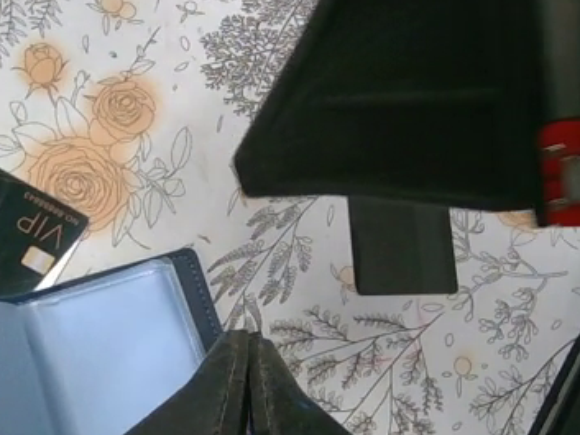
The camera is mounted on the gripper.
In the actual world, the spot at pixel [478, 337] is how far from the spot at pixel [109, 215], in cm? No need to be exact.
18
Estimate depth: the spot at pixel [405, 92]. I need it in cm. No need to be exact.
14
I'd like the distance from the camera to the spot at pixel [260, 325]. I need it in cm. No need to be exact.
28
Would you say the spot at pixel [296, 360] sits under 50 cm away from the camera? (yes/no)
yes
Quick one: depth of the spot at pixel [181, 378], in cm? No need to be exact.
25
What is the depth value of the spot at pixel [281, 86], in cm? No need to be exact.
16
